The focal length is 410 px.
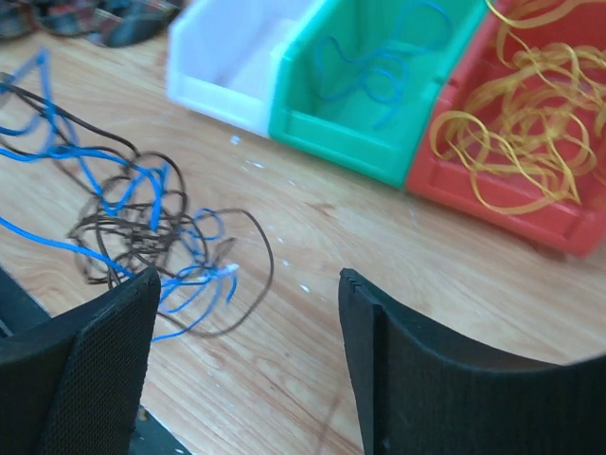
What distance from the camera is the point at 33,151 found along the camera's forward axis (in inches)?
16.72

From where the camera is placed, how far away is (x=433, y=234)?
0.317 metres

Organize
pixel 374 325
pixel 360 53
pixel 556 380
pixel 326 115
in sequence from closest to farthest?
pixel 556 380 → pixel 374 325 → pixel 326 115 → pixel 360 53

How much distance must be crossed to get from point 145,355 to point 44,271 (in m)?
0.291

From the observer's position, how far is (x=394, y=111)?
14.74 inches

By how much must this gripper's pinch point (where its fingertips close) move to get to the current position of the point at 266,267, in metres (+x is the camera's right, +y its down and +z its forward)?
(-0.010, 0.013, 0.174)

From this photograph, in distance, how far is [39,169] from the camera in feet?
1.343

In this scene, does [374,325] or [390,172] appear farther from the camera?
[390,172]

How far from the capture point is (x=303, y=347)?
0.953 ft

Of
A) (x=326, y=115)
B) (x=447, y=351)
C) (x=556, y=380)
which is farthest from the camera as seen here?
(x=326, y=115)

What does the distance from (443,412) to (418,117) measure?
249 mm

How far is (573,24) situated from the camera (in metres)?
0.314

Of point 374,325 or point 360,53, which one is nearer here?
point 374,325

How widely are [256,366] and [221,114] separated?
21.8 centimetres

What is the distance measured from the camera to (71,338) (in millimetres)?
78

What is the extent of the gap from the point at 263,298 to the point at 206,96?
0.628ft

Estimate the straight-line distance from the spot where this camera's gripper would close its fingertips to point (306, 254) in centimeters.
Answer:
17.6

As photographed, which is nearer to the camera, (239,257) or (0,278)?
(239,257)

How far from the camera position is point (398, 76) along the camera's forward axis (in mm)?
393

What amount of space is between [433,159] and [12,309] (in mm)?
377

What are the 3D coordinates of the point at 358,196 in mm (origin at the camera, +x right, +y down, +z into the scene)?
(45, -25, 341)

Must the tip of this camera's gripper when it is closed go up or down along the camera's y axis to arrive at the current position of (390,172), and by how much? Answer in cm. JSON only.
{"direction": "up", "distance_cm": 5.9}

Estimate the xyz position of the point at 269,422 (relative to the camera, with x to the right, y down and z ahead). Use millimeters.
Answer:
(-23, 130, 270)

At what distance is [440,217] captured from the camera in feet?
1.058

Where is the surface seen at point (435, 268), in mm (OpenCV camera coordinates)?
(95, 30, 305)

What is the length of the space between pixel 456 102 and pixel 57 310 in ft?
1.154

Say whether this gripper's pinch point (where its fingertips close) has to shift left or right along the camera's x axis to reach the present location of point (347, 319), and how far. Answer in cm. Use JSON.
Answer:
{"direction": "right", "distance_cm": 3.4}
